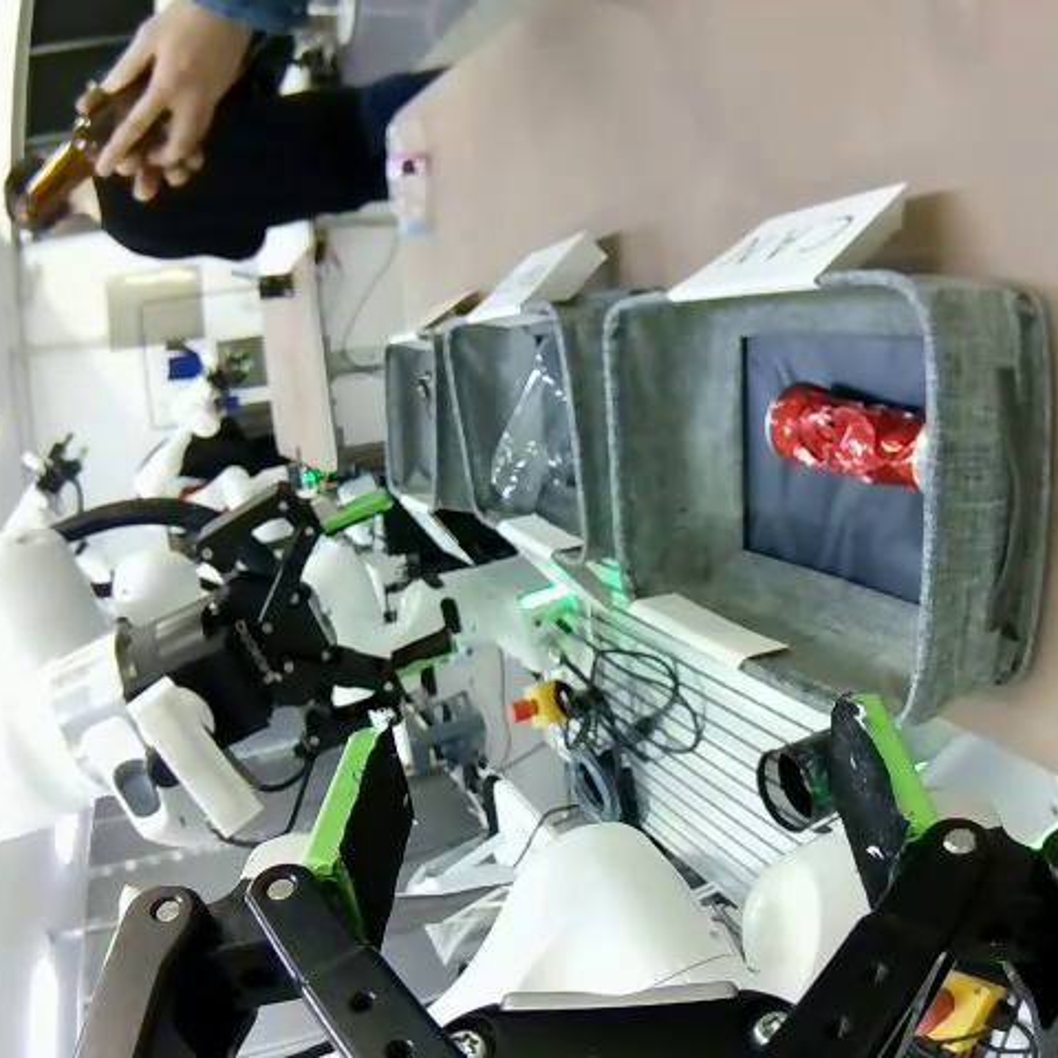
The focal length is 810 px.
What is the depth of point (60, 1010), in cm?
261.2
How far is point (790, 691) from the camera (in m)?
0.444
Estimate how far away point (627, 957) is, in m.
0.411
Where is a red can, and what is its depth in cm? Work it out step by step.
Position in the image: (821, 430)
Edge pixels: (837, 472), (857, 402)
Size in the image = sqrt((857 - 837)**2 + (472 - 402)**2) = 73 px
Physical size ~ 4.2 cm
Depth = focal length * physical size / size in the image = 810 * 4.2 / 73 = 46.6 cm
